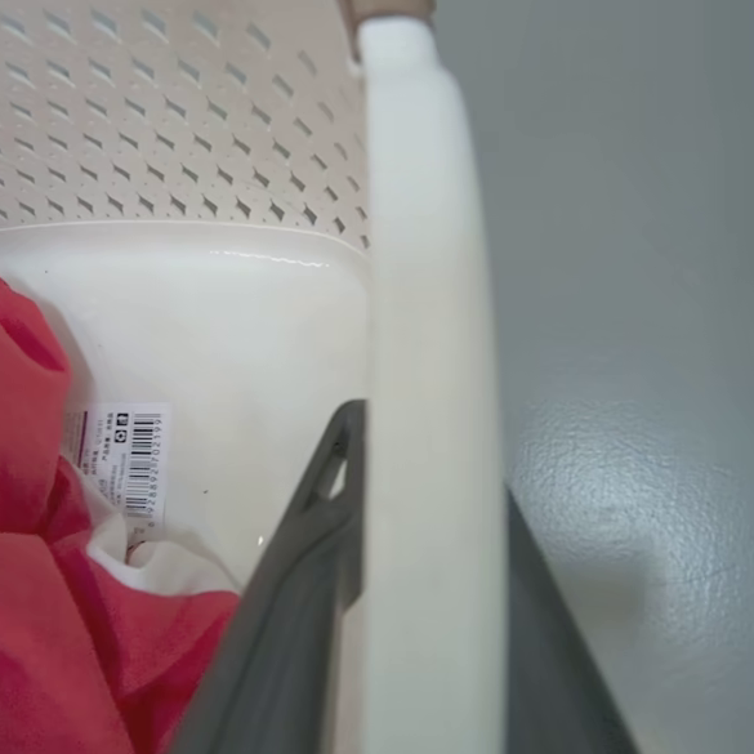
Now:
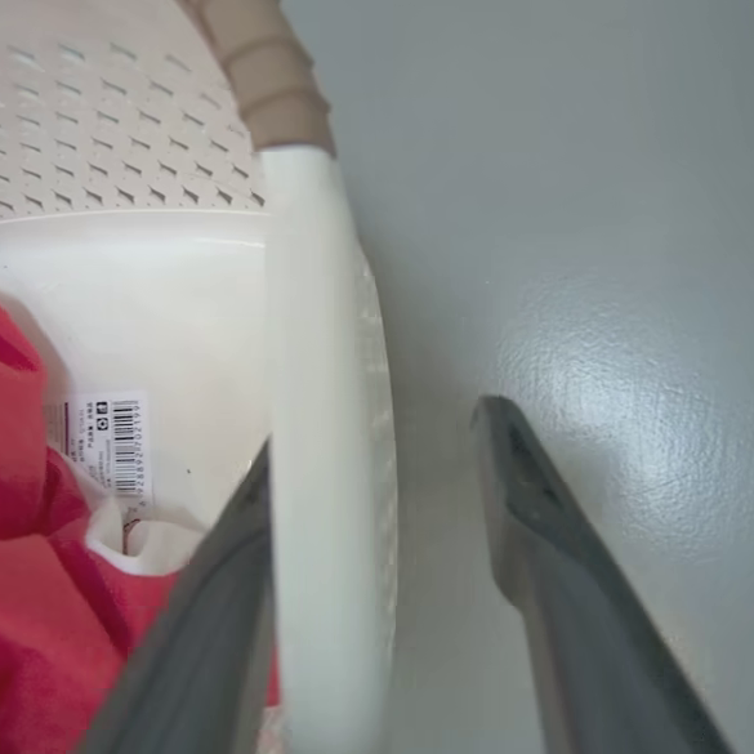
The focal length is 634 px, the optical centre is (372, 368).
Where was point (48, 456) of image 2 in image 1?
[59, 464]
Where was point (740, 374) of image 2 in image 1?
out of view
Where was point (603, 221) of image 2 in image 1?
[637, 308]
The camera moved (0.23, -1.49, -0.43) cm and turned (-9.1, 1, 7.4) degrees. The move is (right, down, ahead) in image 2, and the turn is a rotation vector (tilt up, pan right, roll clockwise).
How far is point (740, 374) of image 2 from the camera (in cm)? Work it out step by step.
Match in image 1: out of view, so can't triangulate
Estimated depth: about 20.4 cm
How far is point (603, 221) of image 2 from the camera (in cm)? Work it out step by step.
Match in image 1: (637, 308)
Lens distortion: small
Without the rotation = (637, 308) rotated by (9.1, -1, -7.4) degrees = (616, 171)
Shift in y = 171 - 221 = -50 px
Pixels from centre = 171 - 368 = -197 px
Depth = (focal length * move down - pixels from centre * move ahead) / shift = (634 * (-1.49) - (-197) * (-0.43)) / (-50) = (-944.66 - 84.71) / (-50) = -1029.37 / (-50) = 20.6 cm
